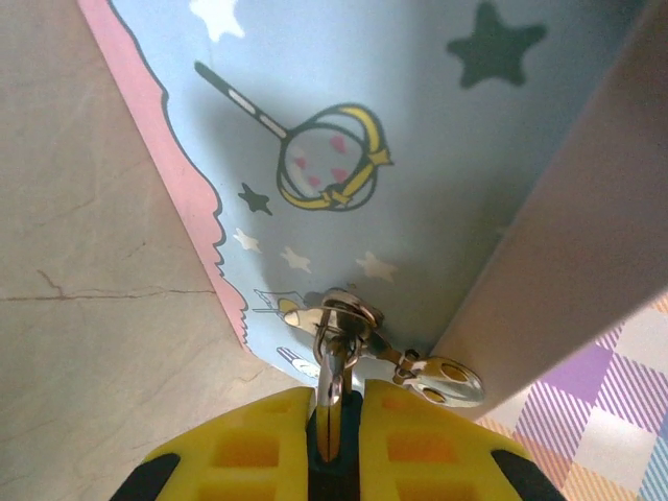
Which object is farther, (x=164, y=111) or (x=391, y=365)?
(x=391, y=365)

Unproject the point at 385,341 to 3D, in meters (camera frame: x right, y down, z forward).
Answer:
(0.012, 0.019, 0.086)

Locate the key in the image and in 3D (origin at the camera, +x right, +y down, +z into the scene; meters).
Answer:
(447, 382), at (0.023, 0.025, 0.079)

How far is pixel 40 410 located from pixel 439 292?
7.5cm

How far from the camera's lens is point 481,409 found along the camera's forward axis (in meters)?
0.08

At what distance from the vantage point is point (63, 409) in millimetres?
81

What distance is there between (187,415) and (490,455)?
0.346 ft

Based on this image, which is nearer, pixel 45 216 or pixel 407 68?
pixel 407 68

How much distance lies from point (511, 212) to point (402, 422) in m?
0.04

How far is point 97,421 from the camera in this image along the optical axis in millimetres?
92

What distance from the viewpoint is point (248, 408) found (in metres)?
0.08

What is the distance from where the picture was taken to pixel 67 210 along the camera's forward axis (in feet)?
0.21

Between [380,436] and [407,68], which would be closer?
[407,68]

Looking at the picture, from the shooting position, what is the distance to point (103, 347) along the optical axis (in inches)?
3.30

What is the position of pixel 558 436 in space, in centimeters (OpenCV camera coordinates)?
(34.8, 27.8, 61.0)

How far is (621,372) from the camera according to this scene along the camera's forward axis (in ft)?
2.02

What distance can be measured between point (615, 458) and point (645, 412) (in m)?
0.08

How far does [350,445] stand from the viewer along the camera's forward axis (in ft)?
0.23

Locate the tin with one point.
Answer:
(416, 157)
